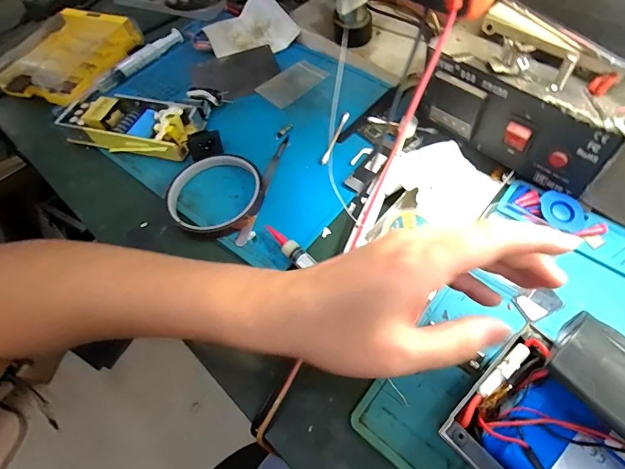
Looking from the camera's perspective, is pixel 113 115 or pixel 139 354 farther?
pixel 139 354

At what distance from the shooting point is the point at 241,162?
36.0 centimetres

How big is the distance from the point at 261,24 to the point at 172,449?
1.105 meters

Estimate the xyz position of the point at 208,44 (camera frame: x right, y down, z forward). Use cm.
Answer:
(-12.4, -23.0, 46.0)

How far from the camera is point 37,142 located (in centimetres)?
46.3

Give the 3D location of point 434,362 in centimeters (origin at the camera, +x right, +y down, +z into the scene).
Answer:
(6.0, 6.2, 17.5)

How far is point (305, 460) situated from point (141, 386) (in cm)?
103.2

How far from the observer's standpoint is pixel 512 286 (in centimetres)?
26.9

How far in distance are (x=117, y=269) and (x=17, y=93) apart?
1.125ft

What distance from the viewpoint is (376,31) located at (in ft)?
1.403

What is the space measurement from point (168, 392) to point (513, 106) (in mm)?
1156

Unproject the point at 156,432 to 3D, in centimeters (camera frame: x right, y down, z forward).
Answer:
(-43.0, 55.2, 108.7)

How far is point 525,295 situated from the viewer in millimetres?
262

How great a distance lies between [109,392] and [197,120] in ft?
3.211

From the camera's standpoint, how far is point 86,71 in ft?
1.452

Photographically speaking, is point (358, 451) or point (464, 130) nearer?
point (358, 451)

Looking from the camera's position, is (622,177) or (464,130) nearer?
(622,177)

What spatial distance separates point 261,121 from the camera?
395mm

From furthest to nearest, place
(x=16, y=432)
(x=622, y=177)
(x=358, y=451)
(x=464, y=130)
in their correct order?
(x=16, y=432) > (x=464, y=130) > (x=622, y=177) > (x=358, y=451)

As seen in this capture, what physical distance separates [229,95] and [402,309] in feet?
1.107

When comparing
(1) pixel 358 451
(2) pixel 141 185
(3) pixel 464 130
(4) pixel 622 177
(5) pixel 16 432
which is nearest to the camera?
(1) pixel 358 451

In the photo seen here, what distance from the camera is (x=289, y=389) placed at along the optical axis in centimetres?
25.5

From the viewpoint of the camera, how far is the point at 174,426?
43.09 inches
